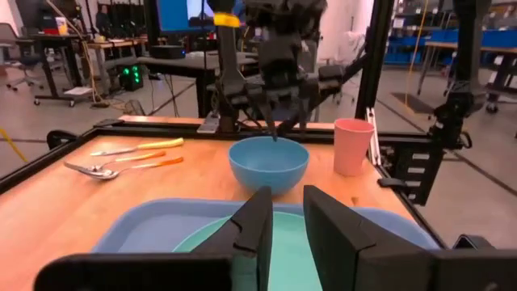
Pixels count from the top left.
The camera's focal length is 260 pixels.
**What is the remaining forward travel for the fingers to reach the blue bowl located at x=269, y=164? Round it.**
15 inches.

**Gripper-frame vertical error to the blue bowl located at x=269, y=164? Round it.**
6 inches down.

